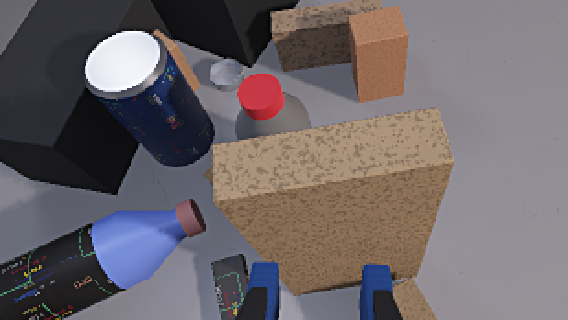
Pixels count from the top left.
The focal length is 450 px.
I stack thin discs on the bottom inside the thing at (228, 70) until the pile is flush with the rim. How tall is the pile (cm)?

approximately 1 centimeter

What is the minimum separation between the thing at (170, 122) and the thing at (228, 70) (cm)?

approximately 3 centimeters

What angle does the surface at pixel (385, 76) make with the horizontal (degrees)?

approximately 90 degrees

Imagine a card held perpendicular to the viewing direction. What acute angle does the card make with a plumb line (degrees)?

approximately 61 degrees

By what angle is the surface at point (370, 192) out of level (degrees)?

approximately 90 degrees

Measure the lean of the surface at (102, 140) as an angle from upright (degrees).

approximately 0 degrees

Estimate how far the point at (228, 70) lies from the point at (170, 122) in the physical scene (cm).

approximately 13 centimeters

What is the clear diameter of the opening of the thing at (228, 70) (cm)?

approximately 3 centimeters

